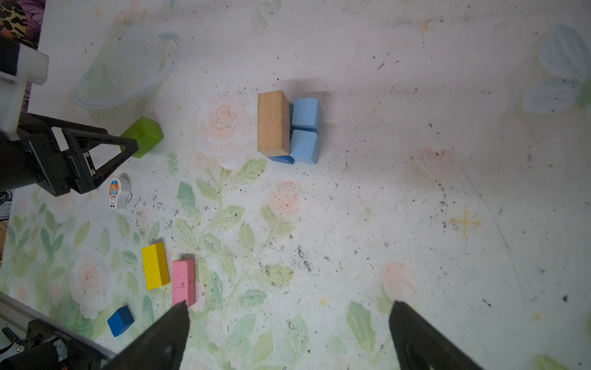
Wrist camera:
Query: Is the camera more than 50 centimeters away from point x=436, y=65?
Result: No.
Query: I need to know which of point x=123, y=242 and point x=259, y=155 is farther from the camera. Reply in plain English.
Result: It's point x=123, y=242.
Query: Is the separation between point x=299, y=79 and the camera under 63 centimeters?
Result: Yes.
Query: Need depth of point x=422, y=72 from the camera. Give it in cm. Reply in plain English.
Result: That's 23.5 centimeters.
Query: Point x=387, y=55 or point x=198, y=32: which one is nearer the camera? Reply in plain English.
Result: Closer: point x=387, y=55
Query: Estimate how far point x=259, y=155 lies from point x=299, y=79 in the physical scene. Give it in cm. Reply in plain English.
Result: Around 11.0 centimeters, point to point.
